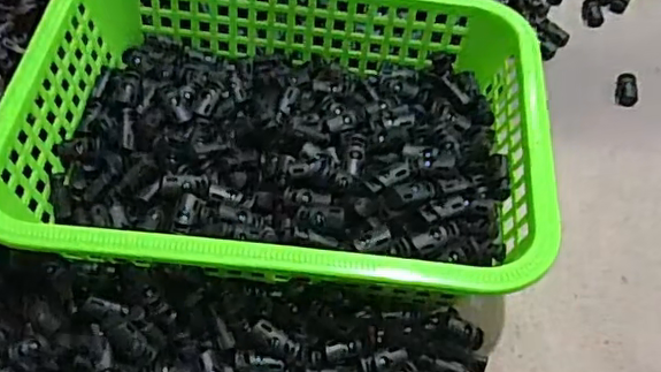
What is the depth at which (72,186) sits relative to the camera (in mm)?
388

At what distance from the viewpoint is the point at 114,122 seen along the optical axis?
400 millimetres

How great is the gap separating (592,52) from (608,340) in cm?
25.7

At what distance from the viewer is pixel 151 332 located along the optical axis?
333 millimetres

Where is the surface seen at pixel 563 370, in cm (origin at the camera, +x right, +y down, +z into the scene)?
(13.0, 10.4, 37.1)

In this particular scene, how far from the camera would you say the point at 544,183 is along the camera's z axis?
353 millimetres

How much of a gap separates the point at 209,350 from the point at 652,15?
47.4cm

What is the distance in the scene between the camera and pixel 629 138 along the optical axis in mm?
485

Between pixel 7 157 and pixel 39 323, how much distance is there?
0.294 ft

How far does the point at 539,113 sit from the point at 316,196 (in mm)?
136

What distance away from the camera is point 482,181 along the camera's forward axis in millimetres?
379

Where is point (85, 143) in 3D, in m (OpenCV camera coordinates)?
(-0.146, -0.024, 0.391)

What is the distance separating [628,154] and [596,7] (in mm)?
169

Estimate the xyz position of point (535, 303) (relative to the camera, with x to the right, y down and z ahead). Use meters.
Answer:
(0.120, 0.070, 0.395)

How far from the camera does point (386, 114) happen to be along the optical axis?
0.413 metres

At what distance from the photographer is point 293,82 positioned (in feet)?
1.455

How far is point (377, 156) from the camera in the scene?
38.2 cm
